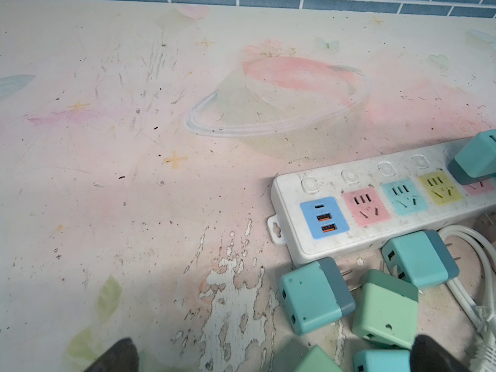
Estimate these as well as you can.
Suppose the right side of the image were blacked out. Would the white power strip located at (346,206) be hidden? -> yes
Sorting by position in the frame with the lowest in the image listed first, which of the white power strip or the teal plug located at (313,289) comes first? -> the teal plug
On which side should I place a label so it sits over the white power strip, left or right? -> right
